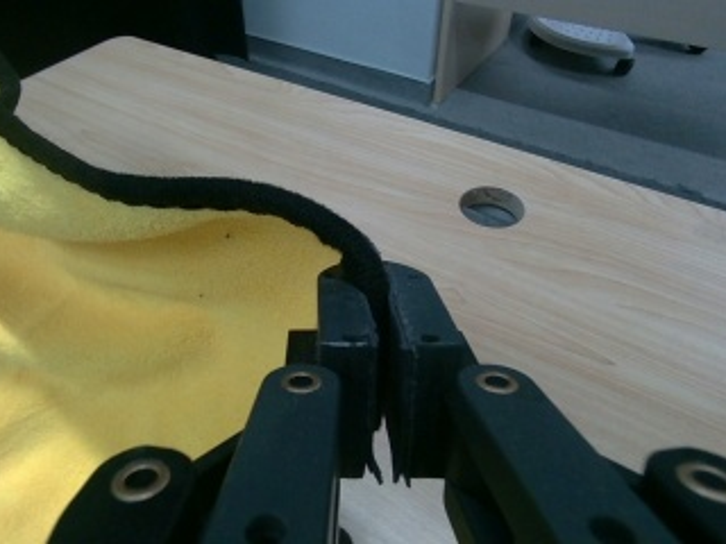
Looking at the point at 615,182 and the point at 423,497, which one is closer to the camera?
the point at 423,497

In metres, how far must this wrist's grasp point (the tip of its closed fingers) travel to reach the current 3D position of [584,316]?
0.25

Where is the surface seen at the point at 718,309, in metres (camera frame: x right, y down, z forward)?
(0.223, 0.024, 0.327)

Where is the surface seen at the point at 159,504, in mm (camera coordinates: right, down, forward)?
(-22, 25, 51)

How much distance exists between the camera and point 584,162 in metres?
1.41

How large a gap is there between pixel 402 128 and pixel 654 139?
4.315 ft

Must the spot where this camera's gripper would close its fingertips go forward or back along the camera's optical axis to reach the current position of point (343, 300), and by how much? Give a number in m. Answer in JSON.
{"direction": "back", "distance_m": 0.020}

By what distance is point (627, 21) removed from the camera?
4.068 feet

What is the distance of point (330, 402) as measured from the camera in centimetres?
6.7

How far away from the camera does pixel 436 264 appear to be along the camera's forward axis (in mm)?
352

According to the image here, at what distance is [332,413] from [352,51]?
1.80m

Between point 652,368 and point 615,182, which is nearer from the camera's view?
point 652,368

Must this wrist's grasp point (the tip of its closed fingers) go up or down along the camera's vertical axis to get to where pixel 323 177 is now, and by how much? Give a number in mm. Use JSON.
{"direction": "up", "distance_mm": 89}

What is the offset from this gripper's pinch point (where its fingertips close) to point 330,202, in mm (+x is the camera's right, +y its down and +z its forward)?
(-27, -64, 283)

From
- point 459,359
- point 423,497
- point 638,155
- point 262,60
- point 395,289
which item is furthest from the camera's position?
point 262,60

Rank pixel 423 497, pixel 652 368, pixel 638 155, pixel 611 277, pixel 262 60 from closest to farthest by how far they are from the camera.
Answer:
pixel 423 497 → pixel 652 368 → pixel 611 277 → pixel 638 155 → pixel 262 60

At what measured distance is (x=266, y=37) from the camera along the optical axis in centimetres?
186.1

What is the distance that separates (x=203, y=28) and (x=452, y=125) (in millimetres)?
893

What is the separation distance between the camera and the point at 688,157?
142.4 centimetres

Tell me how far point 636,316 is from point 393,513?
19.8 centimetres

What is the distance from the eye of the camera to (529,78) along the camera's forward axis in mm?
1733

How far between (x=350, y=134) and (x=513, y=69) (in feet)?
5.04

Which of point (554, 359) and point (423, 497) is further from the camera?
point (554, 359)

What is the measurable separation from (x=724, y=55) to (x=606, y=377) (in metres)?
2.06

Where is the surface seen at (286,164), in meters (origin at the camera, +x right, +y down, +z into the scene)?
(-0.068, -0.095, 0.431)

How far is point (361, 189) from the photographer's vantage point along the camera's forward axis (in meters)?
0.41

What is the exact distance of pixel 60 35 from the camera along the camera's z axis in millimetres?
1210
